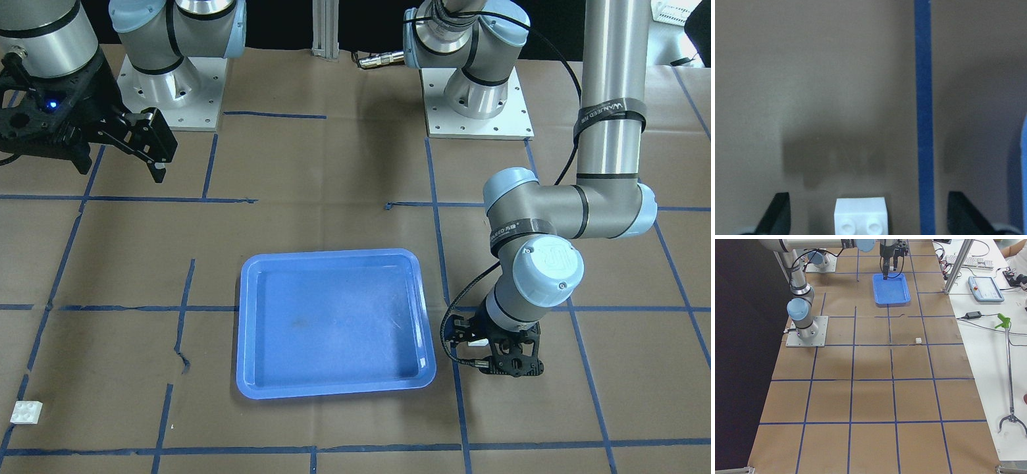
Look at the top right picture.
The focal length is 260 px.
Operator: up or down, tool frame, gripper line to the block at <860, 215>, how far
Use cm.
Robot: 1 cm down.
